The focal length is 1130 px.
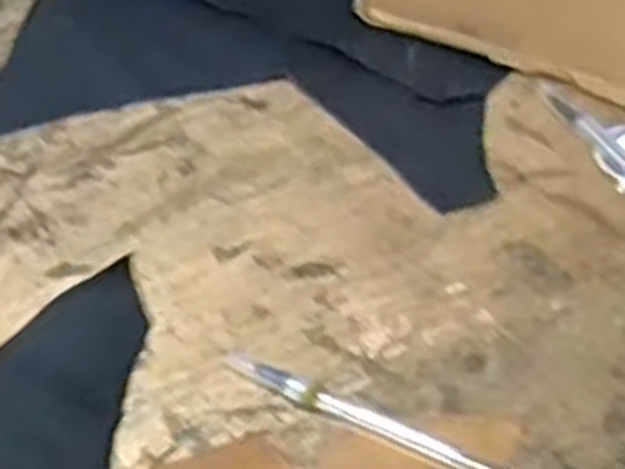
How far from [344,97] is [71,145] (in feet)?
0.49

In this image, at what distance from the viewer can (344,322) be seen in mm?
527

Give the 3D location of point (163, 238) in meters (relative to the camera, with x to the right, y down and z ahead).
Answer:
(-0.075, 0.002, 0.562)

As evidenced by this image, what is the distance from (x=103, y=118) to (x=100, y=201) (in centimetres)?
6.6

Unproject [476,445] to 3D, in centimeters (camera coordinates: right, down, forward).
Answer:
(6.9, 8.9, 48.2)

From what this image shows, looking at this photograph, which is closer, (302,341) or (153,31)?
(302,341)

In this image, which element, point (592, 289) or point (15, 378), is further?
point (592, 289)

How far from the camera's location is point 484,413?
49.3 centimetres

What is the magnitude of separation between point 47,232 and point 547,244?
0.25m

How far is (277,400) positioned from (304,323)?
0.05 meters

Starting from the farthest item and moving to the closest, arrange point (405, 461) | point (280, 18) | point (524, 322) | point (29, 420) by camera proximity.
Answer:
point (280, 18)
point (524, 322)
point (405, 461)
point (29, 420)

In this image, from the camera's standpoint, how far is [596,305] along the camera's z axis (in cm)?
53.2

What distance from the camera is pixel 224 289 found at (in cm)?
54.0

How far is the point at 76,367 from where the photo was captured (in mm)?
355

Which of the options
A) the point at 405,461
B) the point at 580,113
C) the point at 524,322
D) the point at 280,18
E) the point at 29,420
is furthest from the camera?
the point at 280,18

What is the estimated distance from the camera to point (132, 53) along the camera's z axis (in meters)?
0.66

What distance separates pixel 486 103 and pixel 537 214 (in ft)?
0.27

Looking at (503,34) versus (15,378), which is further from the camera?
(503,34)

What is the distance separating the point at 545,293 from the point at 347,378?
103mm

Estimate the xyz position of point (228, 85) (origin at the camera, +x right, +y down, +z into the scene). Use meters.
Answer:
(-0.048, -0.084, 0.646)

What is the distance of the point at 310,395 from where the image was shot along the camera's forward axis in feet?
1.61

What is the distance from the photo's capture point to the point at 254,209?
1.886 ft

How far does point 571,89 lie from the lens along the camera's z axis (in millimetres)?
620
